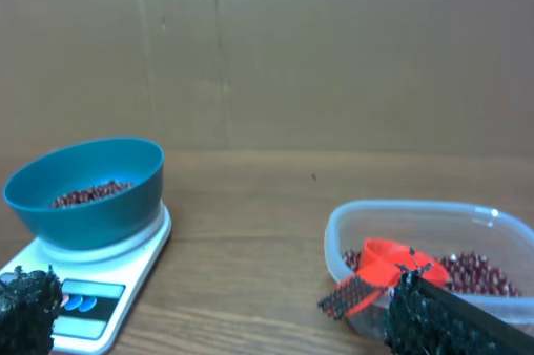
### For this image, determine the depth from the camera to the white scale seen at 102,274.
Around 337 millimeters

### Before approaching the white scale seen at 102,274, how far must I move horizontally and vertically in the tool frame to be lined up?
127 millimeters left, 168 millimeters down

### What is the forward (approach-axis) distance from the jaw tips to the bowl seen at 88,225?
Around 192 millimeters

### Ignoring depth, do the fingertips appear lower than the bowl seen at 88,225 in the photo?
Yes

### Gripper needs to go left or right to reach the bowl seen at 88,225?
Left

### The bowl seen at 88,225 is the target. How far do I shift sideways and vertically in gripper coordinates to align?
132 millimeters left, 112 millimeters down

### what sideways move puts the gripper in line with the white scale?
127 millimeters left

